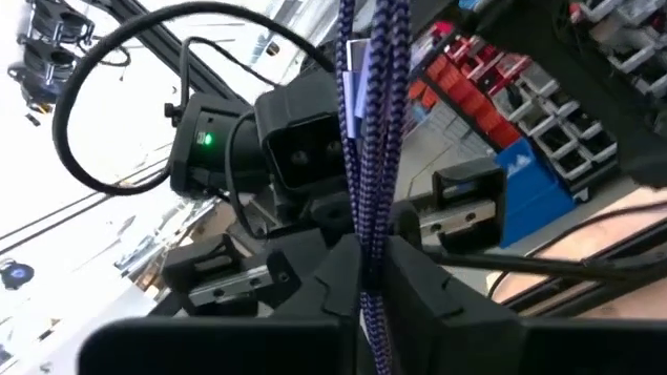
- I'd like to know the distance between the surface at [196, 184] and the surface at [27, 112].
A: 6.1 ft
B: 9.8 ft
- B
- Does the surface at [18, 217] lie beyond 10 ft of the camera?
A: No
B: Yes
- A
- distance camera the surface at [27, 112]
A: 7.7 ft
B: 5.3 ft
C: 3.6 ft
D: 11.2 ft
- A
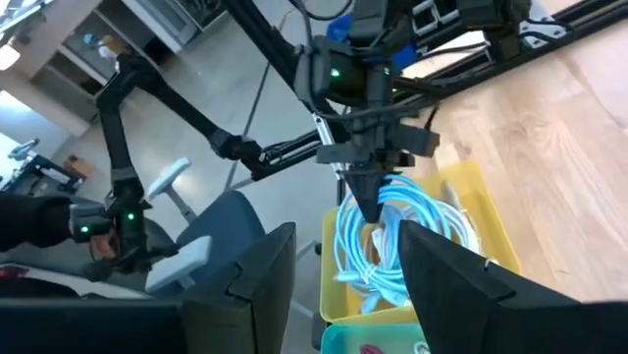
- I'd like to know the distance between the surface at [189, 41] and the surface at [368, 305].
A: 40.9 ft
B: 23.4 ft
- B
- Does the surface at [368, 305] lie beyond 3 ft of the camera?
A: Yes
B: No
- B
- distance camera the surface at [353, 311]
A: 2.7 ft
B: 1.6 ft
- B
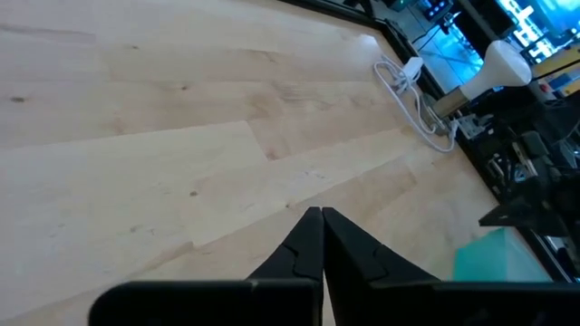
- I'd like to know the distance between the surface at [99, 183] and the surface at [466, 194].
A: 1.8 ft
B: 0.9 ft
- A
- Does the surface at [113, 207] lie beyond 1.1 ft of the camera?
A: No
B: Yes
- A
- distance camera the surface at [466, 194]
A: 10.0 ft
B: 5.6 ft
C: 1.7 ft
D: 3.1 ft
- C
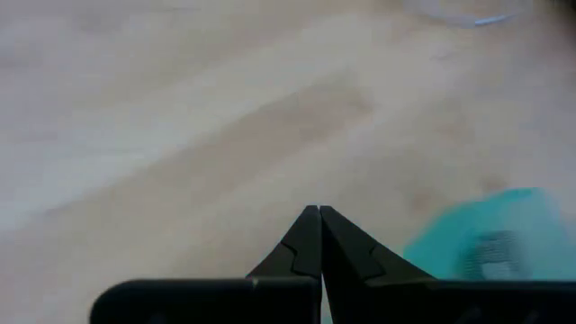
- I'd like to know the distance between the surface at [517, 24] and the surface at [2, 161].
A: 2.3 ft
B: 1.6 ft
- B
- Does the surface at [100, 140] lie beyond 1.4 ft of the camera?
A: No
B: Yes
- A
- distance camera the surface at [125, 120]
A: 0.7 ft
B: 0.4 ft
C: 0.2 ft
- A
